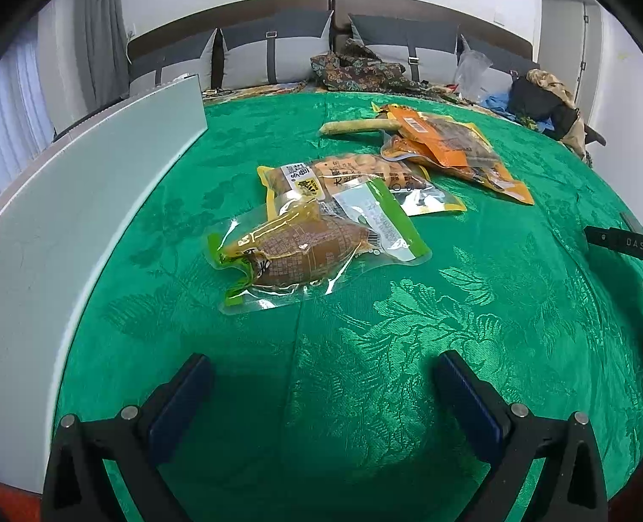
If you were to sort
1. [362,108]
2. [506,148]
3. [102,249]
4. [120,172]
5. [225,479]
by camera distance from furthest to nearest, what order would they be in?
1. [362,108]
2. [506,148]
3. [120,172]
4. [102,249]
5. [225,479]

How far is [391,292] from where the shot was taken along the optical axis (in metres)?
0.141

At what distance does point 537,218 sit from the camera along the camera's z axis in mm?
195

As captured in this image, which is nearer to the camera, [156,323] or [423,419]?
[423,419]

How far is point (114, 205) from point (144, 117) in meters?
0.111

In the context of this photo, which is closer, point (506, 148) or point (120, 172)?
point (120, 172)

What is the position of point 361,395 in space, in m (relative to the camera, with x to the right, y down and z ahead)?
(0.018, 0.059, 0.104)

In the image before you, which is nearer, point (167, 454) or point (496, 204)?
point (167, 454)

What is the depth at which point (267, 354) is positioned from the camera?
0.118 m

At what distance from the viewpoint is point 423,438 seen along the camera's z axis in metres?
0.088

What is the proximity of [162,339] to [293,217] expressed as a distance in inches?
4.00

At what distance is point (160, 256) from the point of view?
0.166 m

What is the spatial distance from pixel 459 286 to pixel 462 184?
0.135m

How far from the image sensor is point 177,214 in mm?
200

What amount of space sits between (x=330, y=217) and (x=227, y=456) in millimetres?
138

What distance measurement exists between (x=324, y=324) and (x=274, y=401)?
0.151 ft

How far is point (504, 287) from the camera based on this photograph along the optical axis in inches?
5.53

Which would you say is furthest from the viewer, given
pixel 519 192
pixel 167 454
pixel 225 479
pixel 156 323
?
pixel 519 192

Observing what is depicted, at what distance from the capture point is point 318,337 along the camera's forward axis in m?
0.124

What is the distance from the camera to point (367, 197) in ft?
0.564

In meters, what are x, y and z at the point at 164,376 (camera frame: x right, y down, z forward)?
(-0.081, 0.058, 0.107)

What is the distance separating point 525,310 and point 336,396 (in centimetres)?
12.9

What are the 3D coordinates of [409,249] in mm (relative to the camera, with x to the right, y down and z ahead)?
(54, -7, 156)
